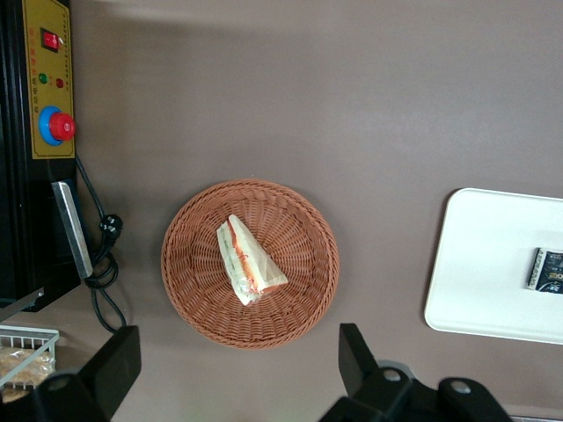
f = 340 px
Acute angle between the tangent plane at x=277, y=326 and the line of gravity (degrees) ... 39°
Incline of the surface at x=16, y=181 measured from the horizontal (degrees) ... 37°
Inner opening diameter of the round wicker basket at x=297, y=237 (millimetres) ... 272 millimetres
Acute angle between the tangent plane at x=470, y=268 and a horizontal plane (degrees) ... 1°
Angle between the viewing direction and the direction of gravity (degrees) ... 10°
